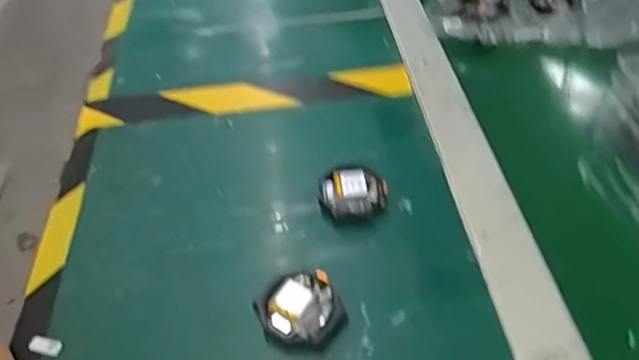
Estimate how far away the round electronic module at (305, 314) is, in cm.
34.4
